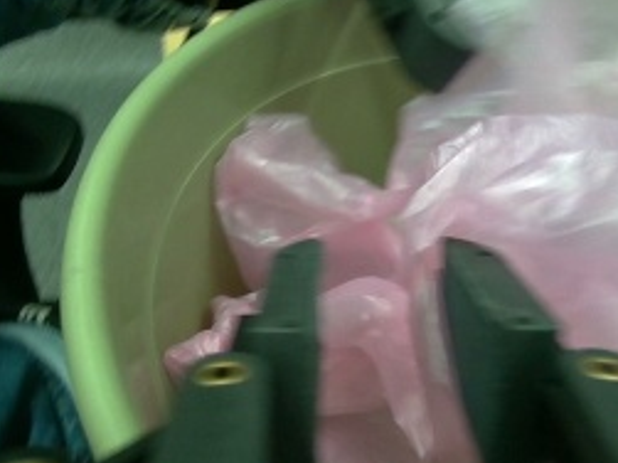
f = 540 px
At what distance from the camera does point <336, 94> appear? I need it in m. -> 0.203 metres.
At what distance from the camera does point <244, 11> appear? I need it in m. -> 0.169 metres.
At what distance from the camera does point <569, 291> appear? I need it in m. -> 0.107 metres.
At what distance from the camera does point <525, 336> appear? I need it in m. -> 0.068 metres.
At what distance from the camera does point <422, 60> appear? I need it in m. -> 0.129 metres.
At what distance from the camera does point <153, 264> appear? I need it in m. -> 0.145 metres.
